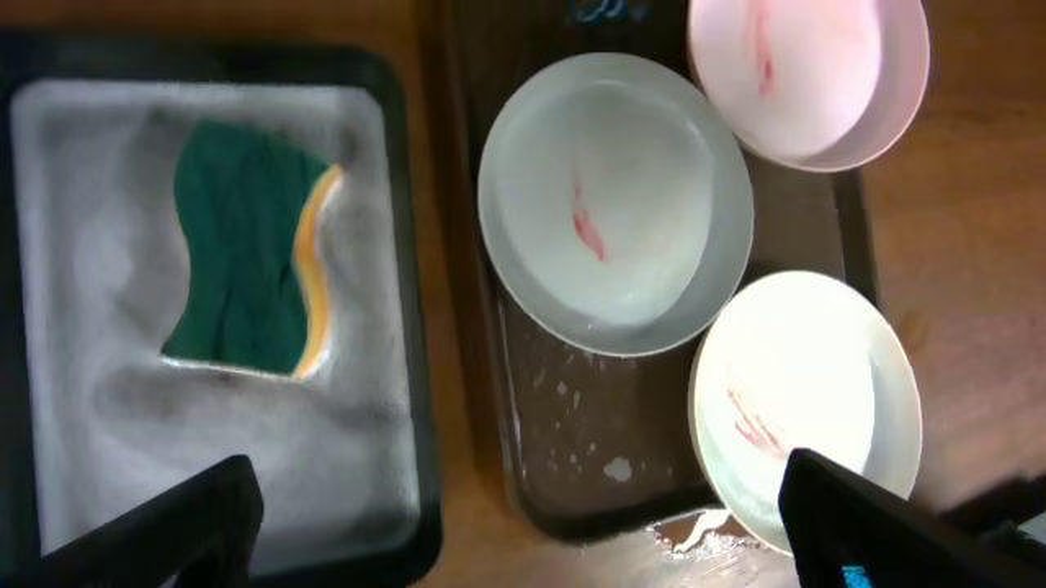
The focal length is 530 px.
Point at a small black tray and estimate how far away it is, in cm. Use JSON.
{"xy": [412, 327], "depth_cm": 29.9}
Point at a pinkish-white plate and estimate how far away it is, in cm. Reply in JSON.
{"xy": [811, 74], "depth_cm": 39.9}
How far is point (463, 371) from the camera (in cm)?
30.8
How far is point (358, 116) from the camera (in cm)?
29.8
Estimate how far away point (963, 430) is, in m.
0.43
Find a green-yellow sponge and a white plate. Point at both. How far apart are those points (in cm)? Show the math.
Green-yellow sponge: at (254, 245), depth: about 25.5 cm
White plate: at (800, 407), depth: about 37.4 cm
Offset across the image: about 34.2 cm
Depth offset = 37.4 - 25.5 = 11.9 cm
Total distance = sqrt(offset across the image^2 + depth offset^2) = sqrt(34.2^2 + 11.9^2) = 36.2 cm
